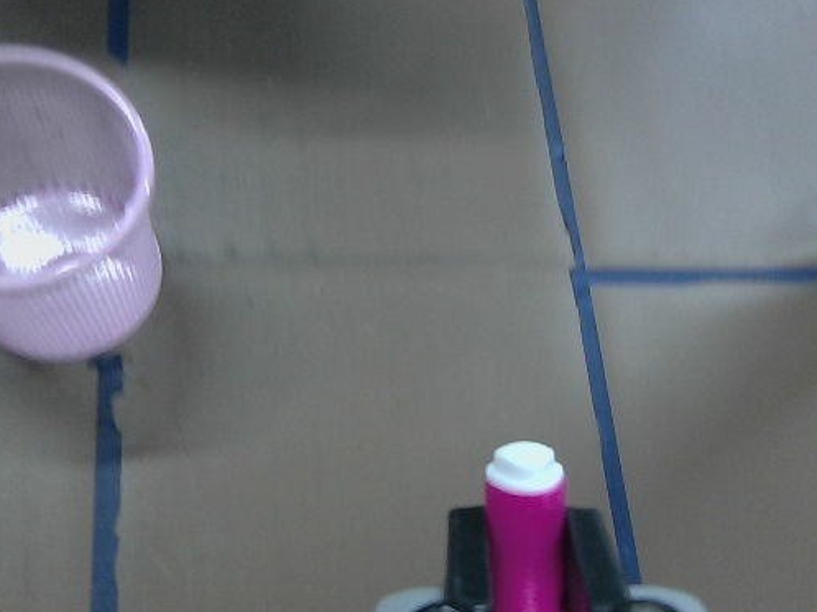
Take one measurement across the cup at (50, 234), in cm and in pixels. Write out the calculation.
Actual size: about 12.8 cm
Edges: (50, 51), (50, 361)
Size in pixels = 361 - 51 = 310 px
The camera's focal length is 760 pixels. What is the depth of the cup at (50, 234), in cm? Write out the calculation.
Distance from the camera = focal length * actual size / size in pixels = 760 * 12.8 / 310 = 31.4 cm
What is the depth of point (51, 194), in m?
0.339
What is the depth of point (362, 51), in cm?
43.8
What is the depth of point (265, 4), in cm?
43.0
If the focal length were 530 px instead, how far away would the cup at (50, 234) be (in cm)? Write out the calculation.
Distance from the camera = focal length * actual size / size in pixels = 530 * 12.8 / 310 = 21.9 cm
